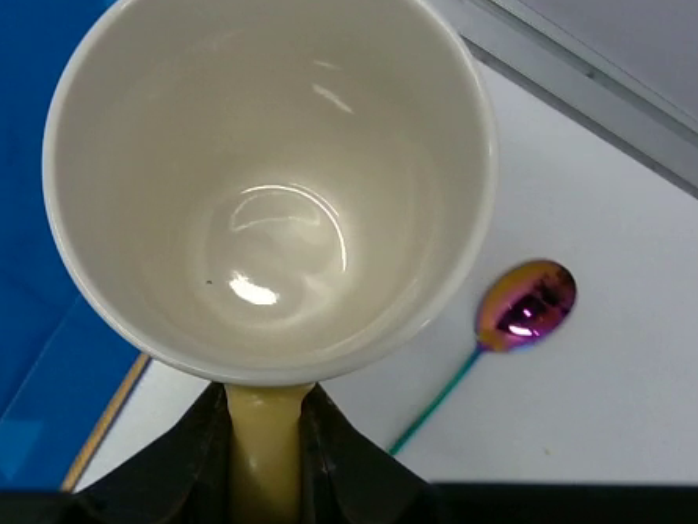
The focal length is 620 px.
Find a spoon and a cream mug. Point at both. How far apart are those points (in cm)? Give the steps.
Spoon: at (532, 297), depth ≈ 30.3 cm
Cream mug: at (272, 140), depth ≈ 14.1 cm
Gap in the image plane ≈ 13.5 cm
Depth gap = 30.3 - 14.1 = 16.2 cm
Distance = √(gap in the image plane² + depth gap²) = √(13.5² + 16.2²) = 21.1 cm
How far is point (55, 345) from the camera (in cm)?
30.3
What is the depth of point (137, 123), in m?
0.122
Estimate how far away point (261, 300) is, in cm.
14.8
